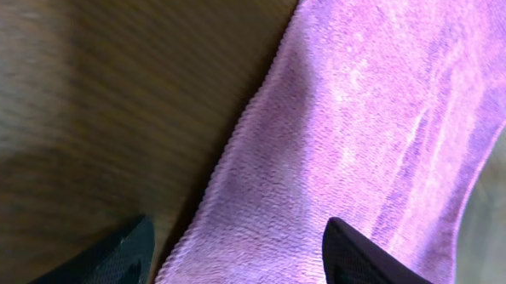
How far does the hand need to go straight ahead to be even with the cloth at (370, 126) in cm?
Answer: 7.9 cm
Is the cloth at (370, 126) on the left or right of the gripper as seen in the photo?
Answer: right
